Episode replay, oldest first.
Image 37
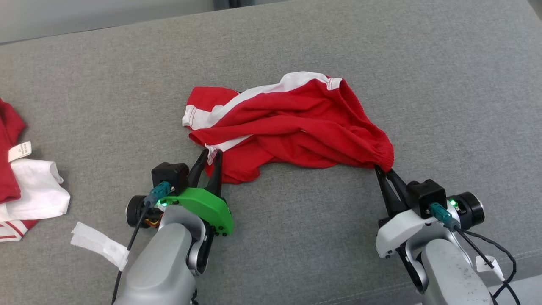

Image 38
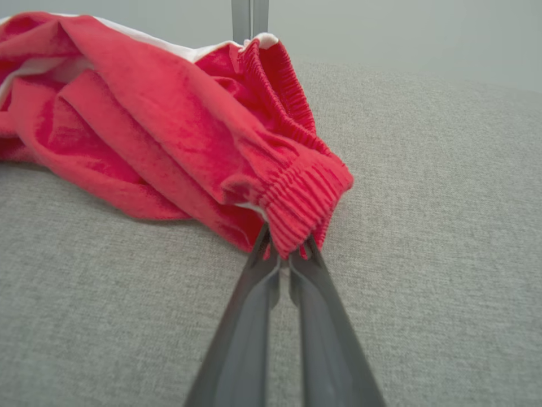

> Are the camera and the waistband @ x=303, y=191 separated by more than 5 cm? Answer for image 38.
yes
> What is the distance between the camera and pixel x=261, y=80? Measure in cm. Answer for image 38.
16.1
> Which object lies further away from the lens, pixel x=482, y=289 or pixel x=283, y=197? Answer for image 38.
pixel x=482, y=289
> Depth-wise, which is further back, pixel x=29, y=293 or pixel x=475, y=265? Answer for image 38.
pixel x=475, y=265
